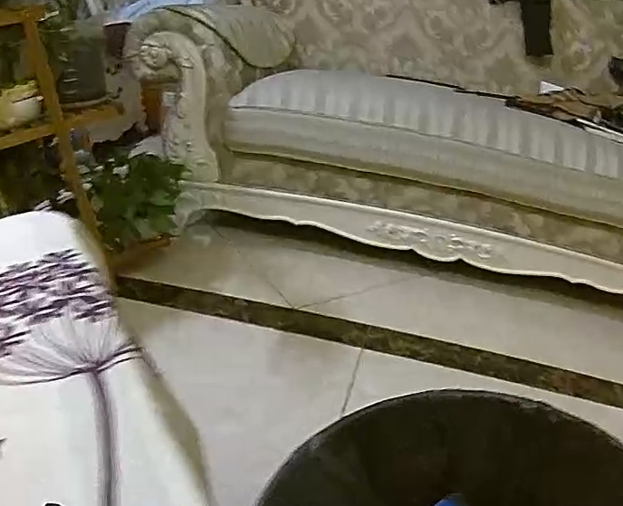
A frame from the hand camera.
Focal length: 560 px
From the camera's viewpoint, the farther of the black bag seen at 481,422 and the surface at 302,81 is the surface at 302,81.
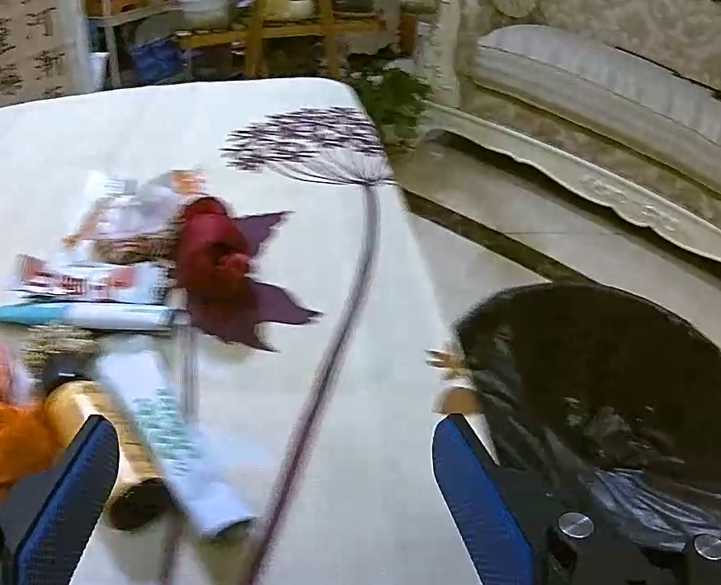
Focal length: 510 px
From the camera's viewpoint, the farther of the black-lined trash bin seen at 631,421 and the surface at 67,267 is the black-lined trash bin seen at 631,421.
